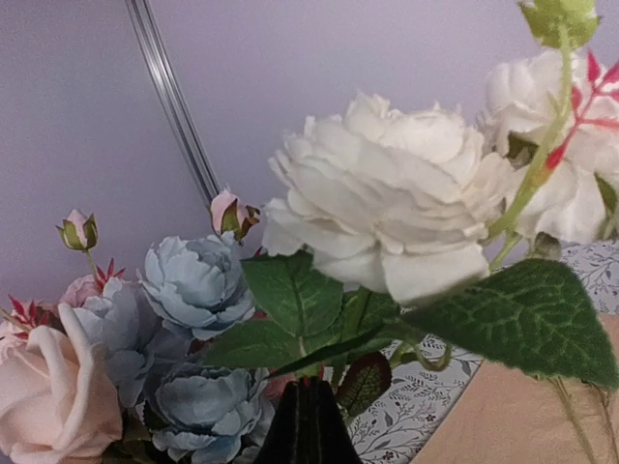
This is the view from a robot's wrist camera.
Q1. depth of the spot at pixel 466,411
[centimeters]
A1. 41.8 cm

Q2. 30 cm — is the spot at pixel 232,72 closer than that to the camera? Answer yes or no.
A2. no

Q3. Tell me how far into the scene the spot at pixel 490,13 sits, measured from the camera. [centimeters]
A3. 44.7 cm

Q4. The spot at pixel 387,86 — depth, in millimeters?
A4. 536 mm

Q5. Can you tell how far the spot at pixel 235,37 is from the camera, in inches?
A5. 20.0 in

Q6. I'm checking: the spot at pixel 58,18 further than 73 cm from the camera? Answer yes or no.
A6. no

